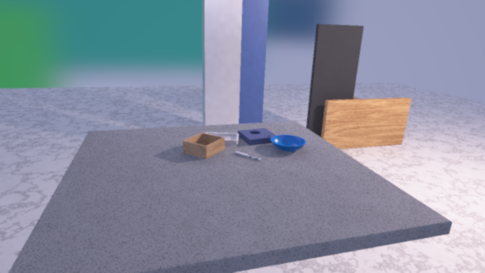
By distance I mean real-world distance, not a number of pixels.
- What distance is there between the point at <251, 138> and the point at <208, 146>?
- approximately 165 millimeters
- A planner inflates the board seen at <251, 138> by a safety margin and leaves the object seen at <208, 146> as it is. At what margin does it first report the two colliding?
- approximately 82 millimeters
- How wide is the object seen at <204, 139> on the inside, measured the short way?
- approximately 72 millimeters
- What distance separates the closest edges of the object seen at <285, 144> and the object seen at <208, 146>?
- approximately 135 millimeters
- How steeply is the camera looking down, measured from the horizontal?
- approximately 19°
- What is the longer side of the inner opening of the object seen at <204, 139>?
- approximately 80 millimeters
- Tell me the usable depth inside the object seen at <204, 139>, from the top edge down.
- approximately 32 millimeters
